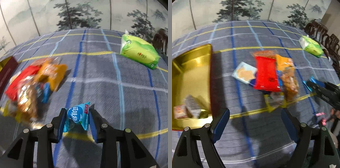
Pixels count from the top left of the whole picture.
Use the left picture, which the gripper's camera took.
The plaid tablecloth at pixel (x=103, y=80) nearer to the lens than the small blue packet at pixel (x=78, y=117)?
no

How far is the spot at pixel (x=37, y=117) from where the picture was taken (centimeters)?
11.8 cm

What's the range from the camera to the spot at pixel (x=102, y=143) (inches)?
3.7 in

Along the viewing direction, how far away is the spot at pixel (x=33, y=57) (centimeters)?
26.2 cm

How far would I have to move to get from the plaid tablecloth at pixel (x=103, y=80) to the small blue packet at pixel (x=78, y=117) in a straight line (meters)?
0.100 m

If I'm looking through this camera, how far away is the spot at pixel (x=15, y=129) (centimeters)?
10.1 cm

